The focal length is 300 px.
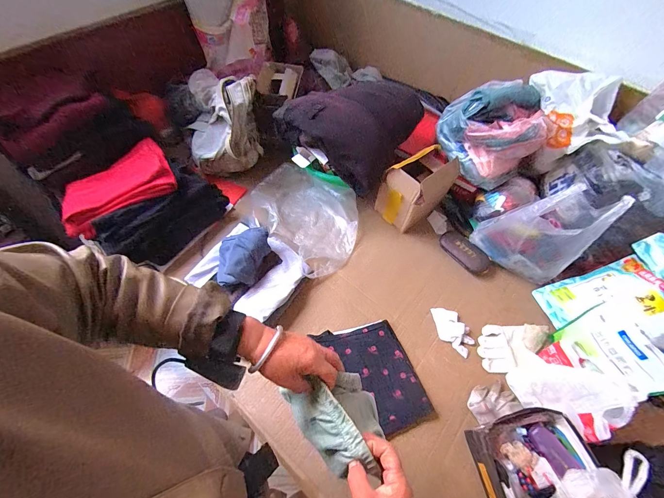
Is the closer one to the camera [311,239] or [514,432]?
[514,432]

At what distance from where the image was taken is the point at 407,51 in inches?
50.93

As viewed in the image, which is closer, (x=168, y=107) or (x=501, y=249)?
(x=501, y=249)

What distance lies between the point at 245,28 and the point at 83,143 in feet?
2.467

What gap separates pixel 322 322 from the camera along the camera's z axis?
85.7 centimetres

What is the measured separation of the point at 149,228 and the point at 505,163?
1072mm

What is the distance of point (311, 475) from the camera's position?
67.7 centimetres

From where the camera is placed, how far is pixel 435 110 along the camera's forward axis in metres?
1.170

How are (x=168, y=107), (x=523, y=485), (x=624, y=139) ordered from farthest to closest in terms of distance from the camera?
(x=168, y=107), (x=624, y=139), (x=523, y=485)

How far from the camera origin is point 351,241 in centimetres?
99.4

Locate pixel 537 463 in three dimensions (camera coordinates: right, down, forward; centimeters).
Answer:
(41.8, 43.7, 60.6)

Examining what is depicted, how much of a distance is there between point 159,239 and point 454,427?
3.107ft

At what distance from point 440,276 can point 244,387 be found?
0.656m

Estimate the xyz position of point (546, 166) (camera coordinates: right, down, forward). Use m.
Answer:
(0.685, -0.262, 0.948)

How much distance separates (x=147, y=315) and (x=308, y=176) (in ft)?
2.749

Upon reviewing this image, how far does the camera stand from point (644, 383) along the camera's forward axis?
24.22 inches

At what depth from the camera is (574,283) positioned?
0.883 meters

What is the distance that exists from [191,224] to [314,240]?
39.4 cm

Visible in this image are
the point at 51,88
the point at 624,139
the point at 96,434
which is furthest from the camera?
the point at 51,88

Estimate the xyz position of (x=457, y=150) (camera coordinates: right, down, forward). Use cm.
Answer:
(40.1, -31.5, 94.9)

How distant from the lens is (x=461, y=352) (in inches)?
32.54

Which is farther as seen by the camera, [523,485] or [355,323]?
[355,323]

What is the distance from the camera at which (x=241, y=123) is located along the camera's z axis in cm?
97.6
